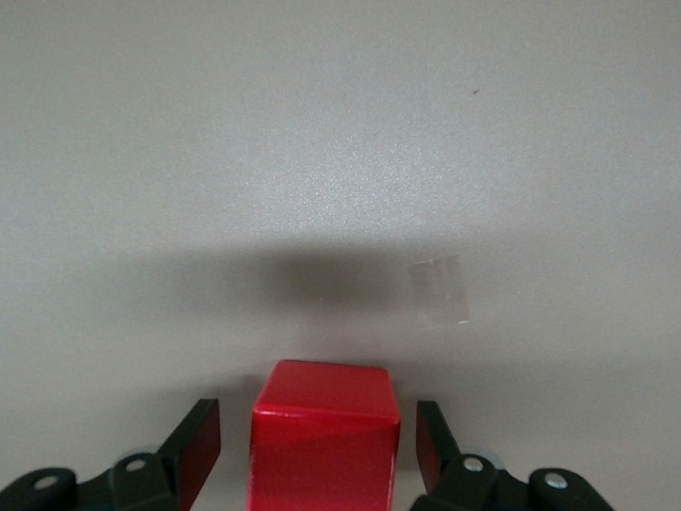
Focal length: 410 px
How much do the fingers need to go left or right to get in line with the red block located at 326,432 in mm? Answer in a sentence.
Measured left/right from the fingertips, the red block located at 326,432 sits 5 mm to the right.
